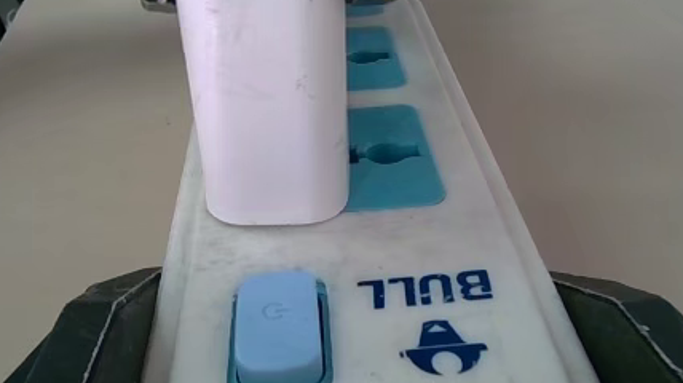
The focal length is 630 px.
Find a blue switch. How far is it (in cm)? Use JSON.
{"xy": [278, 342], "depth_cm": 7.6}
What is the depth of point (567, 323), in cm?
7.9
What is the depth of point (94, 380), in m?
0.07
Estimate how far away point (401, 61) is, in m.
0.14
